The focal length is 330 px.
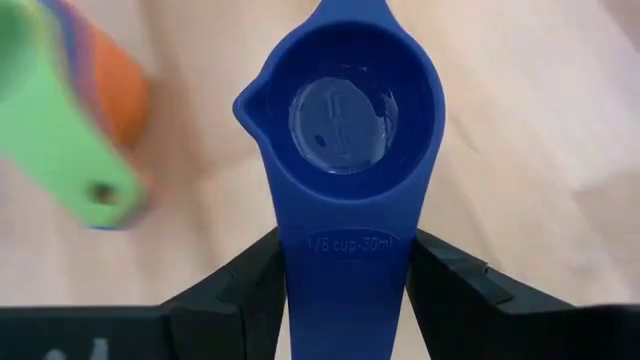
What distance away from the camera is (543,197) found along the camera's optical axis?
15.8 centimetres

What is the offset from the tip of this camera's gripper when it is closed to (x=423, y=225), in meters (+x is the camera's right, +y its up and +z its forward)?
(0.042, -0.003, 0.054)

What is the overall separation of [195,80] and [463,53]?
0.533 ft

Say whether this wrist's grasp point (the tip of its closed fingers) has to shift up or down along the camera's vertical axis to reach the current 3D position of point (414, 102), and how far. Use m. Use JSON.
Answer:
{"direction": "up", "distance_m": 0.039}

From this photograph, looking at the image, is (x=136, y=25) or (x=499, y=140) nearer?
(x=499, y=140)

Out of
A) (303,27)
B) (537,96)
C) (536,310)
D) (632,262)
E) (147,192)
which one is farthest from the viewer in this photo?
(147,192)

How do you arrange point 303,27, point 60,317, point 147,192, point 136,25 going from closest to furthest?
point 60,317, point 303,27, point 147,192, point 136,25

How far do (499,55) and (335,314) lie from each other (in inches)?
6.54

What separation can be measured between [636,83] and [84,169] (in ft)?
0.916

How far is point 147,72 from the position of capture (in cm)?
21.4

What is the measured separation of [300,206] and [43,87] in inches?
5.39

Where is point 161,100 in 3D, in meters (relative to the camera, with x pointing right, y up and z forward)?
(-0.101, 0.052, 0.207)

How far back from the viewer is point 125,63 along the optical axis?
0.196 meters

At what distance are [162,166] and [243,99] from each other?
140mm

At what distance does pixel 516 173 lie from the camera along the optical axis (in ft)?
0.532

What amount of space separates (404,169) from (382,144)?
0.042 feet

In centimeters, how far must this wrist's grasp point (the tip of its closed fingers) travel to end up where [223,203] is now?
9.9

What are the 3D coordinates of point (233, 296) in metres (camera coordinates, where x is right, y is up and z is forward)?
(-0.016, -0.021, 0.060)

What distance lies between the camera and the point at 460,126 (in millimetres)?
172

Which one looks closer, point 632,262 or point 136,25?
point 632,262

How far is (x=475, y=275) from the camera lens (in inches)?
2.76

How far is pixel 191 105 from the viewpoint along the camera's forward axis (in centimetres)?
20.2

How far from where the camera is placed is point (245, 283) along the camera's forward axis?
2.57 inches

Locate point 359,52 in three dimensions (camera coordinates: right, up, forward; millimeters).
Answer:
(11, 34, 84)

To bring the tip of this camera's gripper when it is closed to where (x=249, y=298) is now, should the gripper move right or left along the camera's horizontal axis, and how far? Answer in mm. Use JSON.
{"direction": "left", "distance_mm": 24}

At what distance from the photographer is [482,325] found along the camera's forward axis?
0.204ft

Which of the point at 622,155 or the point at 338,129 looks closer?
the point at 338,129
